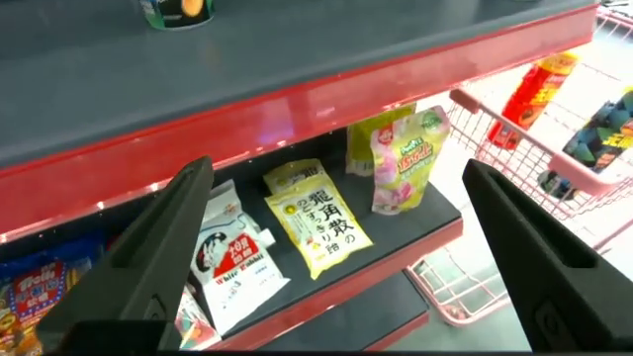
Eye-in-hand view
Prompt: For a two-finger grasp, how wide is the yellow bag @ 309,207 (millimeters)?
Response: 131 millimeters

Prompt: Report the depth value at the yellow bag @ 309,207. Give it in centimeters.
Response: 63.9 centimeters

